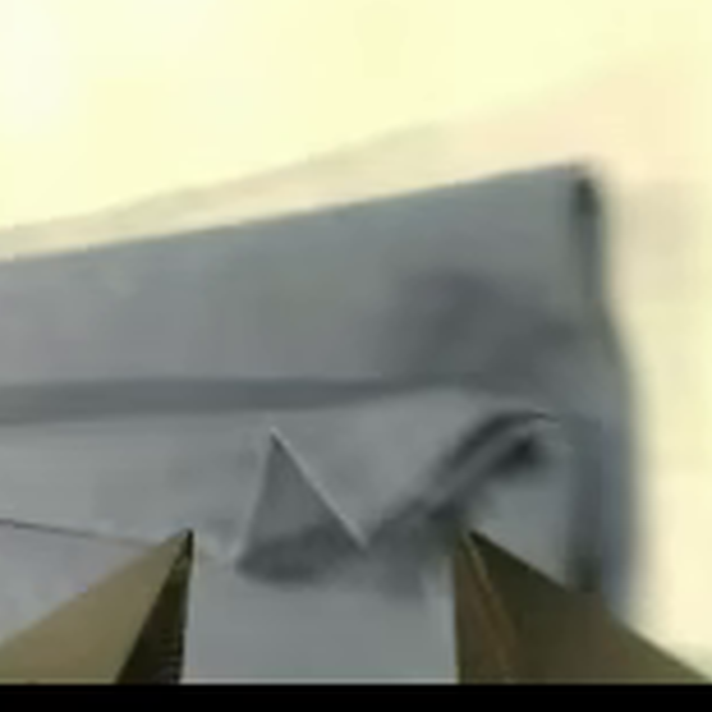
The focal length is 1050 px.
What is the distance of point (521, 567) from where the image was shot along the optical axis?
0.584 ft

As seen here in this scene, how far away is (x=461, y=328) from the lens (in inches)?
9.15

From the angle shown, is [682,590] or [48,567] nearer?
[682,590]

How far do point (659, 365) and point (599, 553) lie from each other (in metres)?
0.045

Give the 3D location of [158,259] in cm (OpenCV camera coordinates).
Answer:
(-5.3, -2.6, 28.1)

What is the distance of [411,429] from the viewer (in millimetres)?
244

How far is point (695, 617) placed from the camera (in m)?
0.228

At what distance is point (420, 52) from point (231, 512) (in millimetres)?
132

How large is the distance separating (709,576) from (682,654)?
0.020m

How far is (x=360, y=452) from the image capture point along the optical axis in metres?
0.254

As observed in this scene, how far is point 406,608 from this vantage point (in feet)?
0.864

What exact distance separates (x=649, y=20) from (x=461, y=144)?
4.8 cm

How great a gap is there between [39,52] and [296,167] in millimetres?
97

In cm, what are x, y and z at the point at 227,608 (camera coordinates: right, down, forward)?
(-3.7, 7.2, 29.8)

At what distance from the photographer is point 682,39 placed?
0.190 m

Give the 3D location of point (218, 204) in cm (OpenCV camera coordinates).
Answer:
(-3.6, -4.0, 27.7)

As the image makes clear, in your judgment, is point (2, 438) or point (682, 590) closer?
point (682, 590)

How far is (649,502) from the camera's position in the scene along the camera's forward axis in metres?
0.223

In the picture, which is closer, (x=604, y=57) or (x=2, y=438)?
(x=604, y=57)

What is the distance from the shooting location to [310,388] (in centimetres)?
26.1

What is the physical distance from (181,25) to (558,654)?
0.612ft
